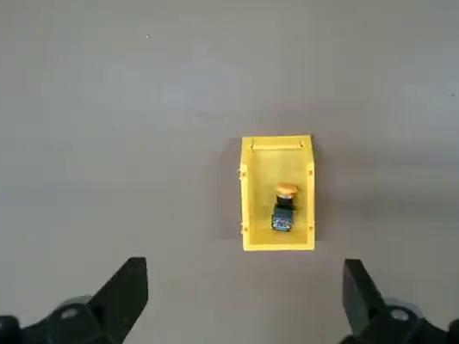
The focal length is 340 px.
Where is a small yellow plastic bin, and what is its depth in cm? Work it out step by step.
Pixel: (278, 242)
Endpoints: (277, 136), (277, 250)
Size in pixels = 250 − 136 = 114 px
Physical size ≈ 19.3 cm
Depth = focal length × physical size / size in pixels = 340 × 19.3 / 114 = 57.6 cm
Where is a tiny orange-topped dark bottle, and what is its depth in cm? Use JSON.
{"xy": [282, 207], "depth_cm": 58.3}
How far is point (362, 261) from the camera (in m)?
0.616
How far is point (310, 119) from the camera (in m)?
0.587
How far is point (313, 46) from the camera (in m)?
0.571
